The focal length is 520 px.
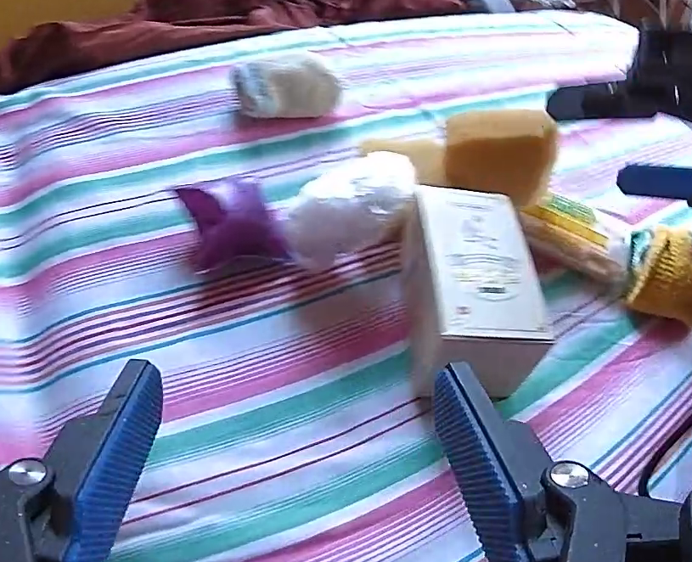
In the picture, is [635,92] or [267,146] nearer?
[635,92]

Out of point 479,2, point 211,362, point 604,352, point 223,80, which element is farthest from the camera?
point 479,2

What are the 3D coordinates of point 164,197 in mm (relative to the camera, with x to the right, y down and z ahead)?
(-110, -50, 301)

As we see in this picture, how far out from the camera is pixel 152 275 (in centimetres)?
26.2

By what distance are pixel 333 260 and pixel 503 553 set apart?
8.05 inches

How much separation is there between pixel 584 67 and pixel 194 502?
573 millimetres

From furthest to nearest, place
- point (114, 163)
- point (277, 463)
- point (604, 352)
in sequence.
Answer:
point (114, 163) → point (604, 352) → point (277, 463)

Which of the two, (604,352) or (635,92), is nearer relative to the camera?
(635,92)

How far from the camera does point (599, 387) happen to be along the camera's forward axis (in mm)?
255

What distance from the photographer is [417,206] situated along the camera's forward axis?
0.259 m

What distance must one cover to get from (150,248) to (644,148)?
436mm

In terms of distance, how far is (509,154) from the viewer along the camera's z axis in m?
0.278

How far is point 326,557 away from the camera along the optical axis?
0.187 meters

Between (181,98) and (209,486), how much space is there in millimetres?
294

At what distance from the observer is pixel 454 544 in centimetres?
19.6

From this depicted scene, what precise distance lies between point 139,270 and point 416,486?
17.7 centimetres

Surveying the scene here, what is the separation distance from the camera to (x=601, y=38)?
59.8 centimetres

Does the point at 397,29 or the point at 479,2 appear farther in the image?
the point at 479,2

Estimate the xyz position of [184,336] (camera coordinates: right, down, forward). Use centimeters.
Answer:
(-7.7, 2.8, 24.2)

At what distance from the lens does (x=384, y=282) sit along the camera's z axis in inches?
11.21

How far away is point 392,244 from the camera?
0.304 metres

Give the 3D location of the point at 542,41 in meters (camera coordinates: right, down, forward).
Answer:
(0.243, -0.279, 0.547)

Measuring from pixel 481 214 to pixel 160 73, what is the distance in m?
0.296
